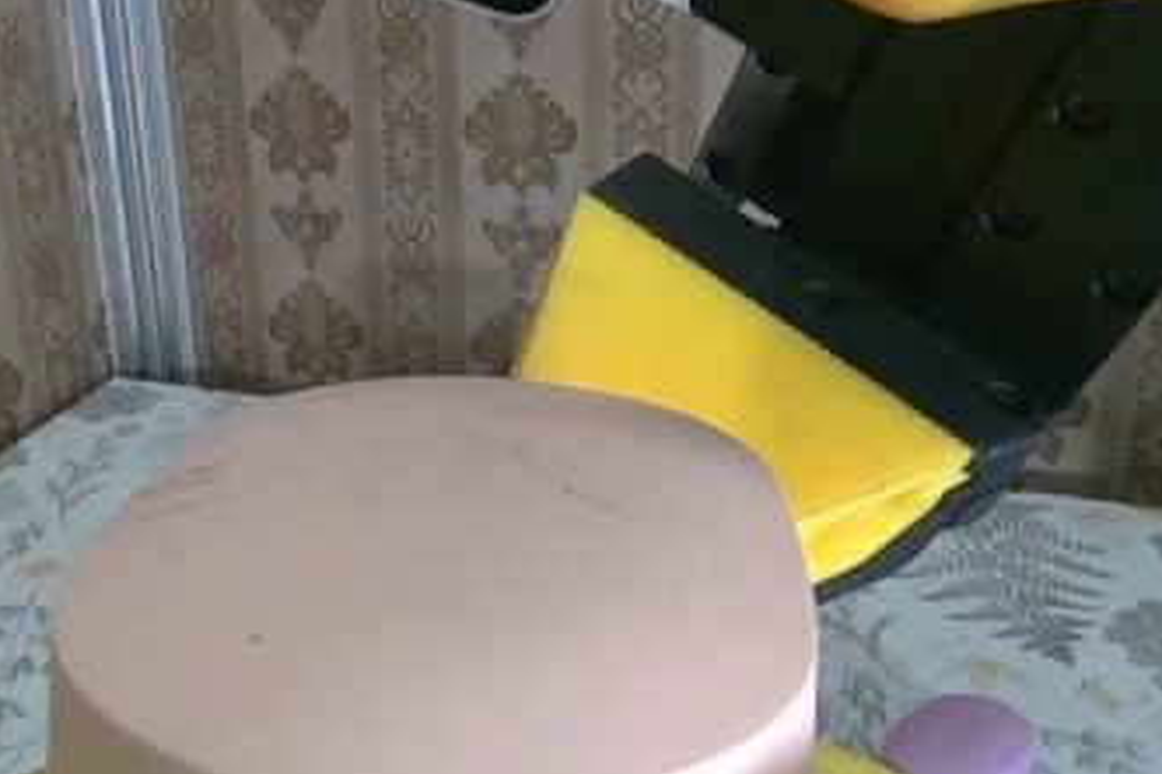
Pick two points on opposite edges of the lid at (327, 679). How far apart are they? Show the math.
Actual span ≈ 3.5 cm
Opposite edges: (54, 679), (813, 679)
Span in pixels = 813 - 54 = 759 px
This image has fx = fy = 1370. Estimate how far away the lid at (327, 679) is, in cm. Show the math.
Distance from the camera = focal length · actual span / span in pixels = 1370 · 3.5 / 759 = 6.3 cm
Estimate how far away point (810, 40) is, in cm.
17.0
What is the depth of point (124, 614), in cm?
6.7
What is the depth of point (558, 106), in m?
0.772
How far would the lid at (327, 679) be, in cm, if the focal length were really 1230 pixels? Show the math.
Distance from the camera = focal length · actual span / span in pixels = 1230 · 3.5 / 759 = 5.7 cm
